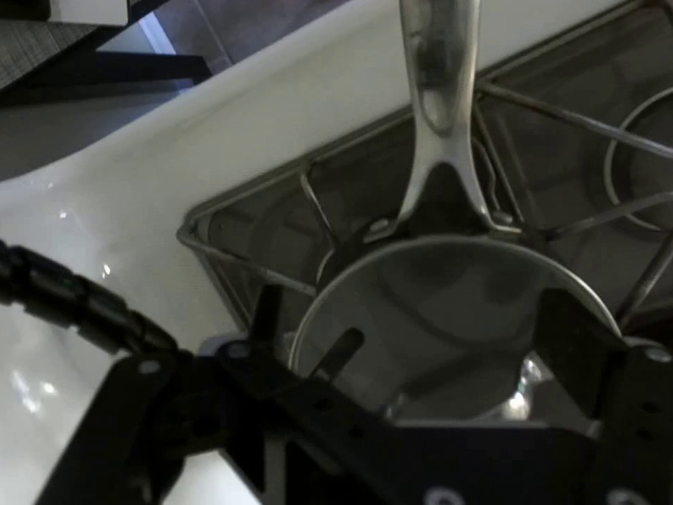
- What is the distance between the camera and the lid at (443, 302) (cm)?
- About 25.5 cm.
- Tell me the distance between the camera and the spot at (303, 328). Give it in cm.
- About 26.1 cm.
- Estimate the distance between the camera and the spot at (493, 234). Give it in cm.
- About 23.3 cm.
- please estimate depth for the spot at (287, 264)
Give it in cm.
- About 38.5 cm.
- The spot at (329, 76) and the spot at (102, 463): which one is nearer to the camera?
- The spot at (102, 463).
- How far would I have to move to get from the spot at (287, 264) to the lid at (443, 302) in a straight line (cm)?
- About 15.8 cm.
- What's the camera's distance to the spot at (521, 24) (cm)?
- About 31.1 cm.
